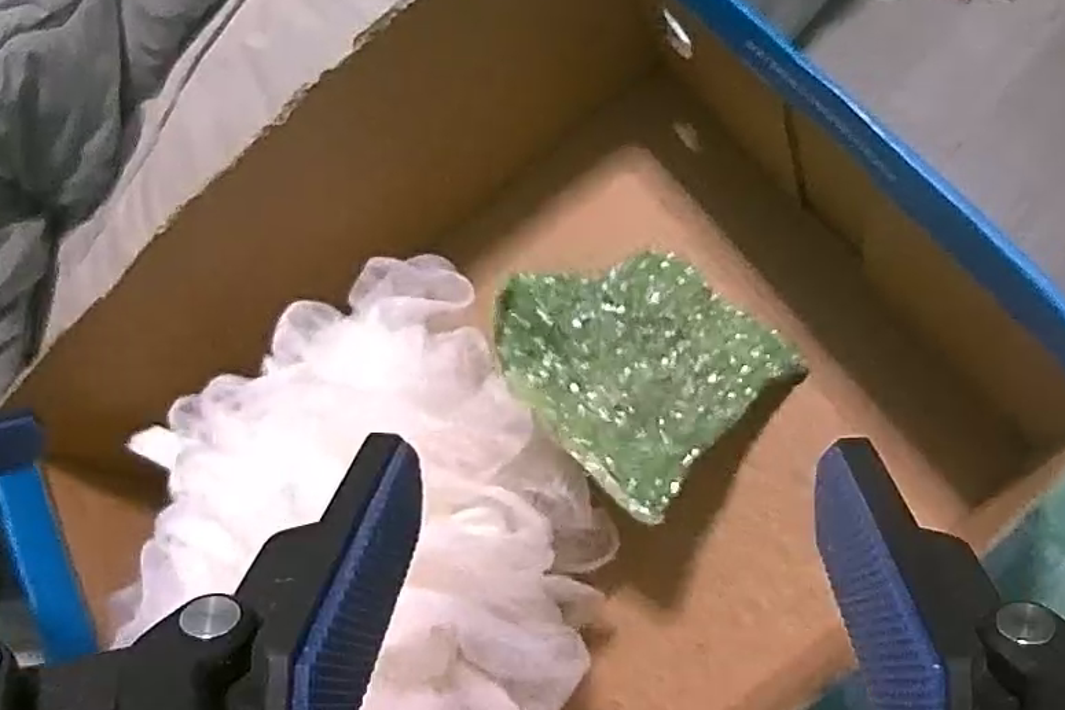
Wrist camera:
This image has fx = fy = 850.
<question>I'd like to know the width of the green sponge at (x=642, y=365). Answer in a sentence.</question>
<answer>The width across the green sponge at (x=642, y=365) works out to 7.3 centimetres.</answer>
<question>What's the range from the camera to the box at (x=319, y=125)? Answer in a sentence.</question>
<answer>The box at (x=319, y=125) sits 26.6 centimetres from the camera.</answer>
